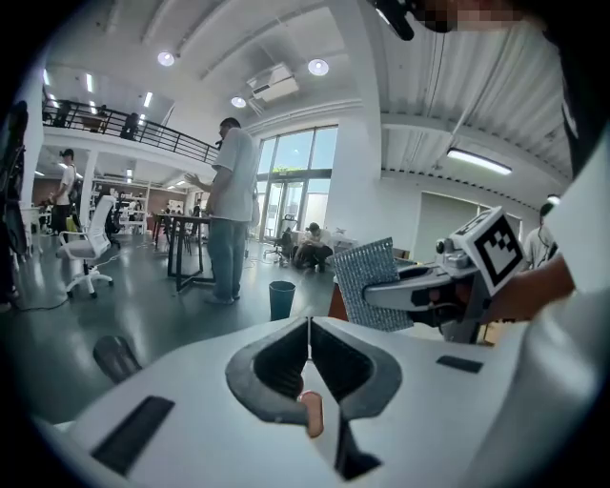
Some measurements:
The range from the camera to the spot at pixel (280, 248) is 4.16 m.
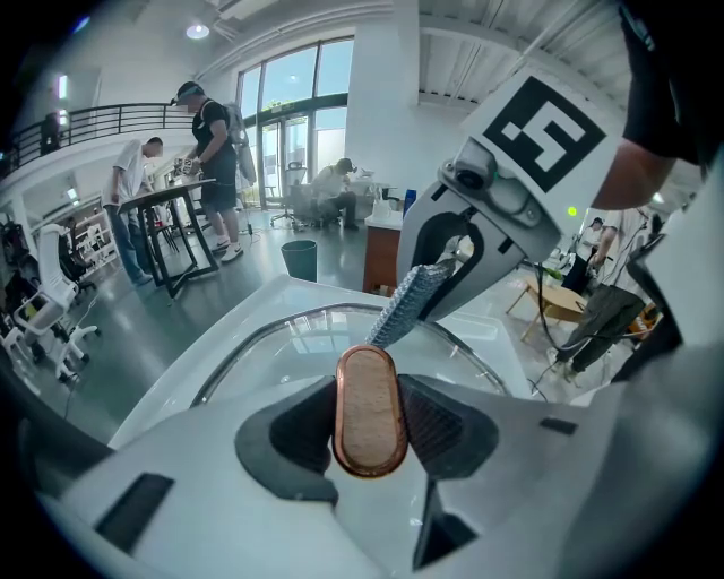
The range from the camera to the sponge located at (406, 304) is 0.12 m.
